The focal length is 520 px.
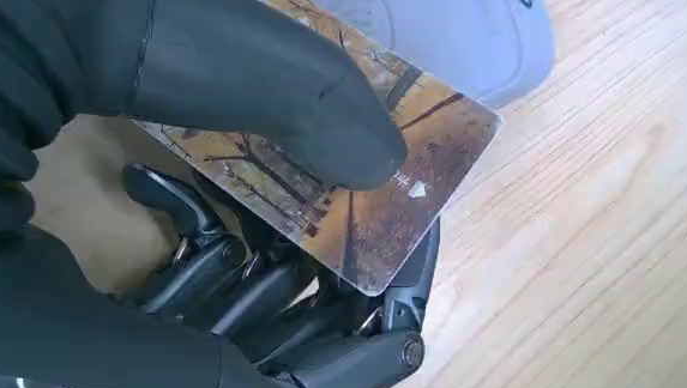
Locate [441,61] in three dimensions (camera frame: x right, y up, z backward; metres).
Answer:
(0.034, 0.045, -0.179)

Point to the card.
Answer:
(404, 176)

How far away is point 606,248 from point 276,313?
147 millimetres

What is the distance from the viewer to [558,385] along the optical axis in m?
0.199

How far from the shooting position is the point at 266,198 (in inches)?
4.92

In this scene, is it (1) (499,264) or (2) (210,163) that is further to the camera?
(1) (499,264)

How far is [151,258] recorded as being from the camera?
0.166m

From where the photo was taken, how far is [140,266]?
165 mm

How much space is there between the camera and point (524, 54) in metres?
0.188

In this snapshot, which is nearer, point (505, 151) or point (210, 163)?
point (210, 163)

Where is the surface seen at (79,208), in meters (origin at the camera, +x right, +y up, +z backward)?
(-0.078, -0.005, -0.161)

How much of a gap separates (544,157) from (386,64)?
3.91 inches

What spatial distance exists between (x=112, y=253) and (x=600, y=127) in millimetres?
189

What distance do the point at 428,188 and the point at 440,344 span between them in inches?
3.30

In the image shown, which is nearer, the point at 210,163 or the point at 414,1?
the point at 210,163

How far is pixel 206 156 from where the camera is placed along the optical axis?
0.129 m

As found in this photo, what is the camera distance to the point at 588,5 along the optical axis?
0.688ft

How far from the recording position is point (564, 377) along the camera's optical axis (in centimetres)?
20.0
